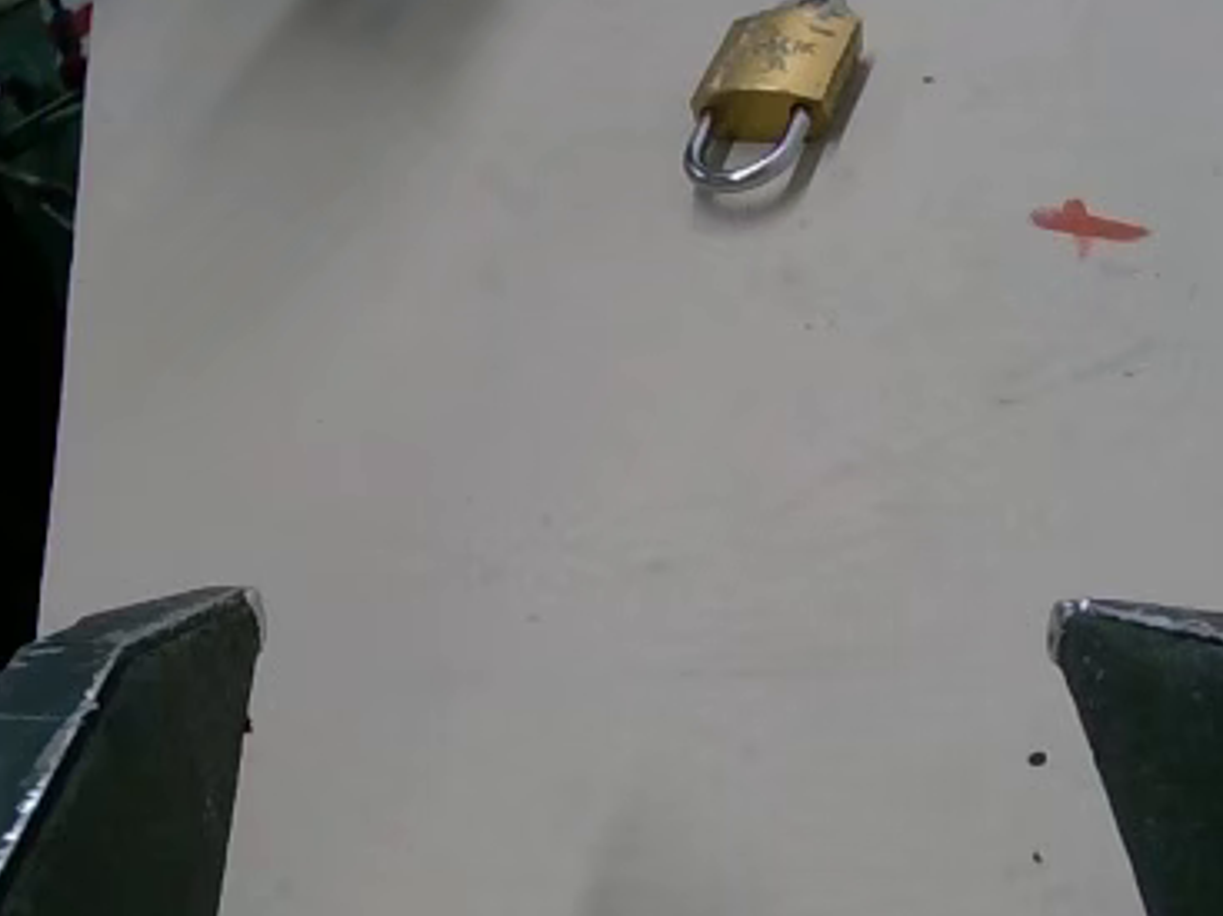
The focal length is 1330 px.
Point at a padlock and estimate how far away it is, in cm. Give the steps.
Pixel: (774, 81)
Opposite edges: (713, 60), (828, 129)
Size in pixels = √((828 − 713)² + (129 − 60)²) = 134 px
True size ≈ 2.4 cm
Distance from the camera = focal length × true size / size in pixels = 1330 × 2.4 / 134 = 23.8 cm
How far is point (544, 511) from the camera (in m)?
0.197
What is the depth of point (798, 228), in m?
0.216
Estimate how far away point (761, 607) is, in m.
0.175
